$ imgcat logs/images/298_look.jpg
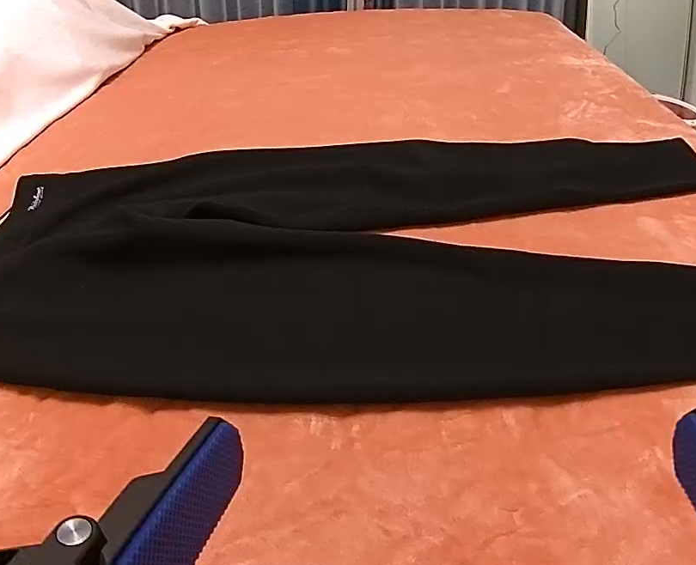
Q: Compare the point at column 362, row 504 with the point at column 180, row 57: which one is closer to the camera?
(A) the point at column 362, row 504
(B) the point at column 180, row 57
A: A
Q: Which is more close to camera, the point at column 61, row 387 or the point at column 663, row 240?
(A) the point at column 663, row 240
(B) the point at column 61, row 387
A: B
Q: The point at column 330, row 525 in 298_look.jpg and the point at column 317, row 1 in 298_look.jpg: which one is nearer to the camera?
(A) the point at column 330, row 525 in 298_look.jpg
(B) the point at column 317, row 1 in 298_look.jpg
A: A
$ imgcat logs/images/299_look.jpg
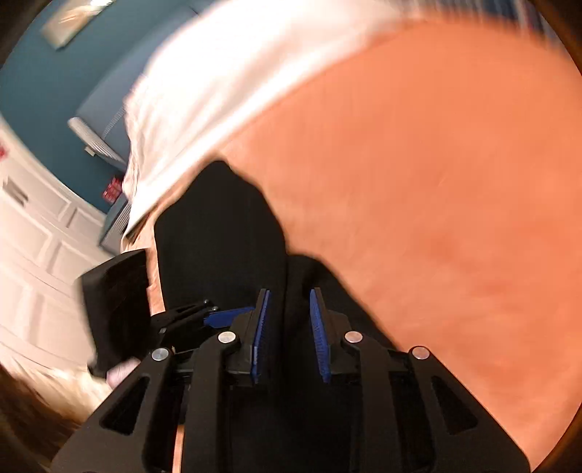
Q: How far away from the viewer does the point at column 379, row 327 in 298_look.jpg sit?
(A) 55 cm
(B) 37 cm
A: B
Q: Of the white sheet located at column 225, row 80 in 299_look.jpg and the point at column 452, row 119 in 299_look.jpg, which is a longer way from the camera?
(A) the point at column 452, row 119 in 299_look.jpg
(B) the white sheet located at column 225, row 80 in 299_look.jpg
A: B
